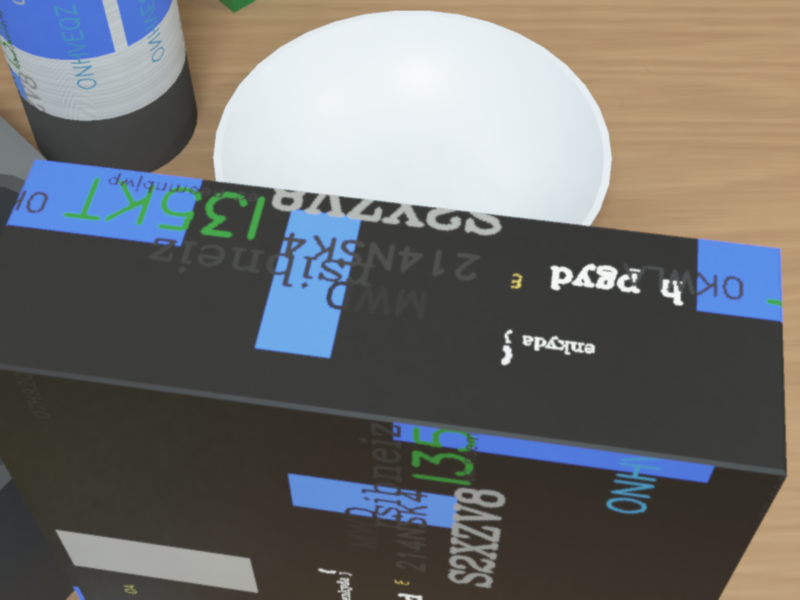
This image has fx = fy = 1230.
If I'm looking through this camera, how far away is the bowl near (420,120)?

22.4 in

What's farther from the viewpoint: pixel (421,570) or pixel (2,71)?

pixel (2,71)

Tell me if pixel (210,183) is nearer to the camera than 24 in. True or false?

true

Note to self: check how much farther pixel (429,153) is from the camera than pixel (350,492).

11.2 in

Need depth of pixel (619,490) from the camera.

9.9 in

